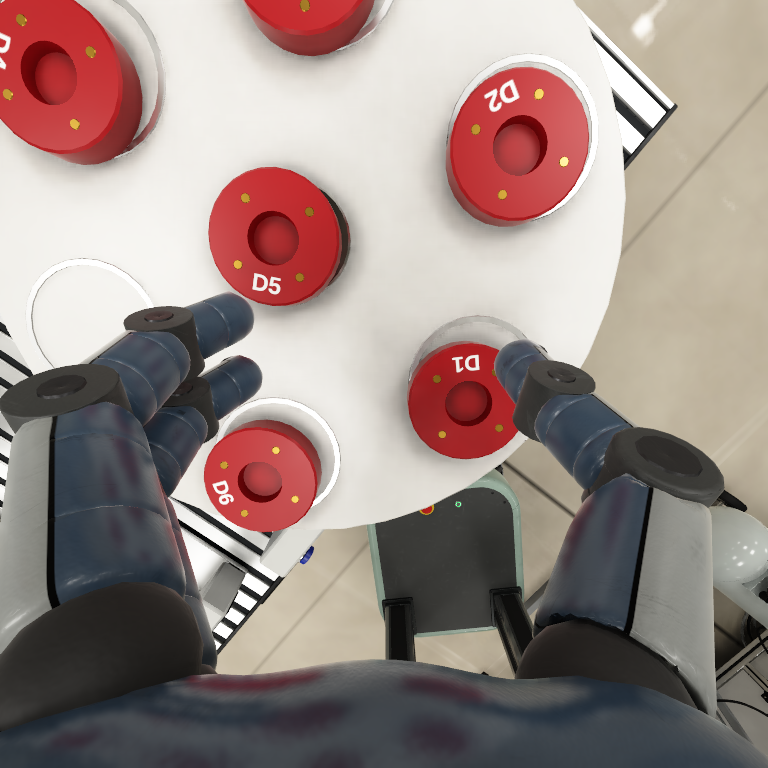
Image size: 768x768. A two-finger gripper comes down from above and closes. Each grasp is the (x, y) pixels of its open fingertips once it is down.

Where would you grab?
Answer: [[202, 429], [330, 512]]

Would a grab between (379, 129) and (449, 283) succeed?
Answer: No

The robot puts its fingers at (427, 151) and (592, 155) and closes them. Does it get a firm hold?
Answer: Yes

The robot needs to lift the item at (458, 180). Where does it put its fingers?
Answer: [[443, 91], [572, 221]]

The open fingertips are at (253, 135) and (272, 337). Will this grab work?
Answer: Yes

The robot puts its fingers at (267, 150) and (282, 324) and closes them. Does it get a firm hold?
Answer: Yes

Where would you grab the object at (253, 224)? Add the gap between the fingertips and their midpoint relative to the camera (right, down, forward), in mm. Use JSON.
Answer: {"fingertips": [[244, 319], [327, 158]], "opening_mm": 80, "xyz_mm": [-45, -64, 166]}

